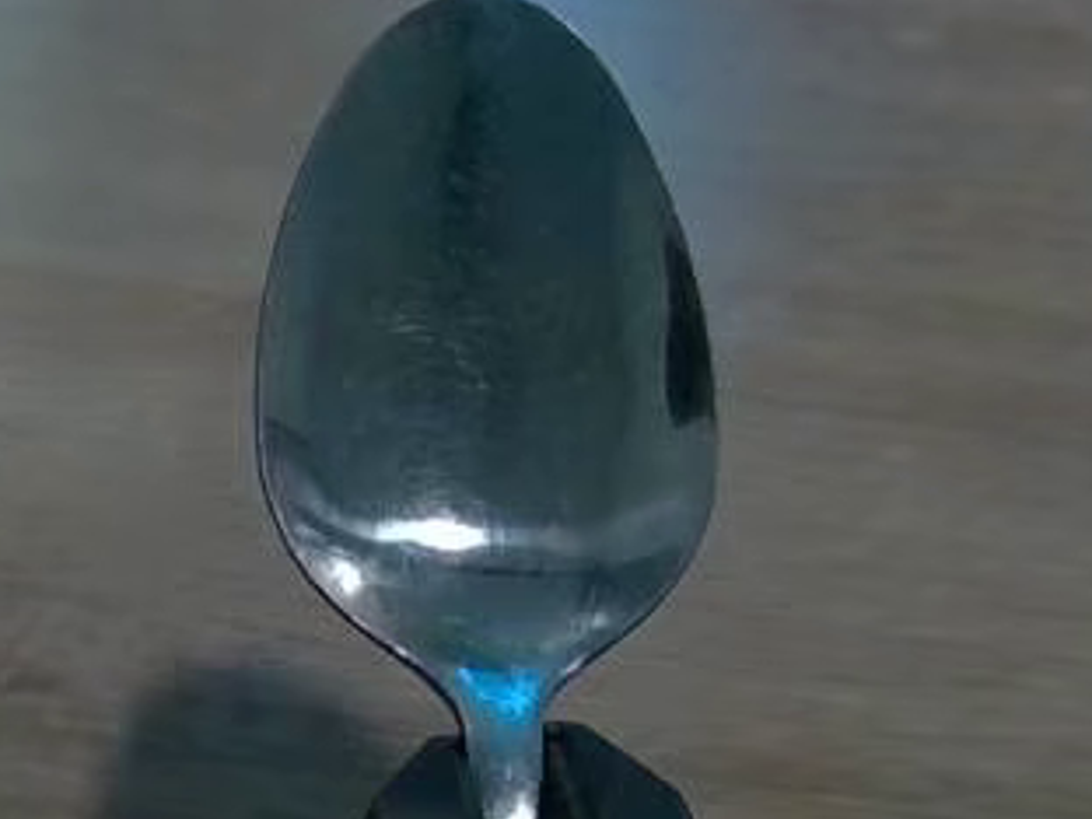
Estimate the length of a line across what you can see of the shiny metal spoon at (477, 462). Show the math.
Physical span ≈ 3.7 cm
Opposite edges: (260, 462), (712, 462)
Span in pixels = 712 - 260 = 452 px
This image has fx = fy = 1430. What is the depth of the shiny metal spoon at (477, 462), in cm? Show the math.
Depth = focal length · physical span / span in pixels = 1430 · 3.7 / 452 = 11.7 cm
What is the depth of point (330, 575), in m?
0.114
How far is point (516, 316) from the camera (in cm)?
11.6
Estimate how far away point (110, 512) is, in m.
0.181
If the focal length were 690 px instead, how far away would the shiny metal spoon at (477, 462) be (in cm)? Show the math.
Depth = focal length · physical span / span in pixels = 690 · 3.7 / 452 = 5.6 cm
